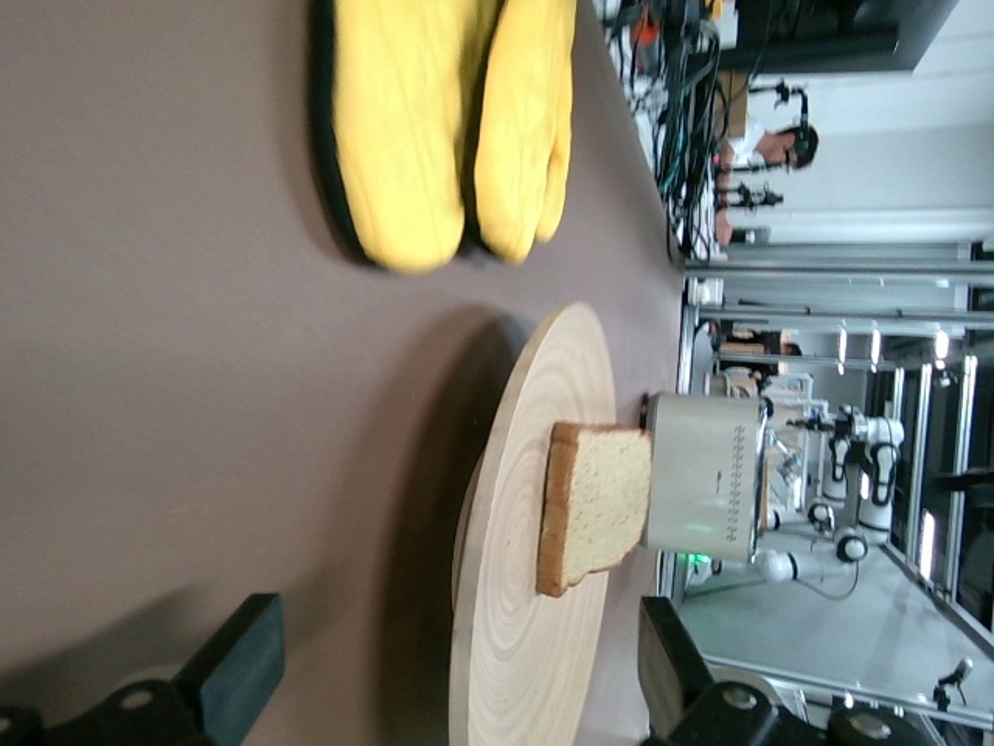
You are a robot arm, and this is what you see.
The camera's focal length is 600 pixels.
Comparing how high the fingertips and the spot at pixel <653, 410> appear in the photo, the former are lower.
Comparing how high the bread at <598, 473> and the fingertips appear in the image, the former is higher.
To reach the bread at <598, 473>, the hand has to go right.
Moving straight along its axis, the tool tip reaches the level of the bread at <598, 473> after 16.8 cm.
